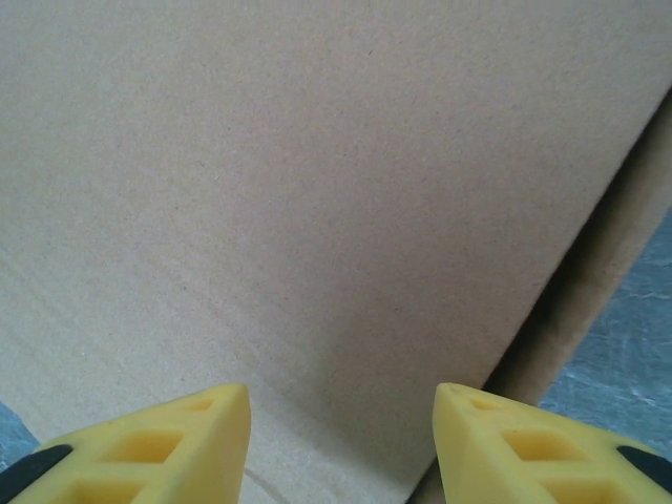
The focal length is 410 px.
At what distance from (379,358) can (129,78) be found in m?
0.128

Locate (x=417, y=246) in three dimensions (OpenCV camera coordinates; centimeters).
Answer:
(2.0, -0.1, 10.6)

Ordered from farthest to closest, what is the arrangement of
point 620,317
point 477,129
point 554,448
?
point 620,317 > point 477,129 > point 554,448

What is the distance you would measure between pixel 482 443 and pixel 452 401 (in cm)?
1.6

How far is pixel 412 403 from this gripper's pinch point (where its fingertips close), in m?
0.025

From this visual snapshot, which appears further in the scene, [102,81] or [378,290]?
[102,81]

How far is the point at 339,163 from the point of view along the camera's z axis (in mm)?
113

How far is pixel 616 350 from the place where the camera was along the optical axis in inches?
5.14

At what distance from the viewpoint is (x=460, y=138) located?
0.330 ft

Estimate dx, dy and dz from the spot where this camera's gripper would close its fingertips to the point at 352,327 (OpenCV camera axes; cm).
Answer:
(0.3, -1.3, 2.1)

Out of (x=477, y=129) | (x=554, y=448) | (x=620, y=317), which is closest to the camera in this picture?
(x=554, y=448)

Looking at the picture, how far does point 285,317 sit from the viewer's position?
12.3cm

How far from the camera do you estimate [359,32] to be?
0.358 ft

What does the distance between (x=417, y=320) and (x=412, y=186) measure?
0.035m

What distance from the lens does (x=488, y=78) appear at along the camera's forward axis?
0.098 metres

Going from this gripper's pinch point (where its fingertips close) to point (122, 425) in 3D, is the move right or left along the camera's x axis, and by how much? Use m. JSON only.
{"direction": "left", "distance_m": 0.038}

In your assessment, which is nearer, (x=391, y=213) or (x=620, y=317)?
(x=391, y=213)

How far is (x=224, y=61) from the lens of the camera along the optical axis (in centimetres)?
12.7

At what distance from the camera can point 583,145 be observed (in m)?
0.091

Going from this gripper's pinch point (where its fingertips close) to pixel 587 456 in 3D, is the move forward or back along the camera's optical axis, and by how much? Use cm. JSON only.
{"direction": "back", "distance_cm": 3.2}

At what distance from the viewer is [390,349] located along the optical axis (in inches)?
4.36

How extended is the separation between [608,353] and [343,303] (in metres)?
0.089

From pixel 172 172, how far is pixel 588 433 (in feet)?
0.437

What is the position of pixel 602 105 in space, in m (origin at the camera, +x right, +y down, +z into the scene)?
(0.058, -0.031, 0.089)

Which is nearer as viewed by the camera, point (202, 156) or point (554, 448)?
point (554, 448)

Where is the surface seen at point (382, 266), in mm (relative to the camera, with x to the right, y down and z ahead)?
(11, 5, 110)

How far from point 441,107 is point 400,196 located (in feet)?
0.079
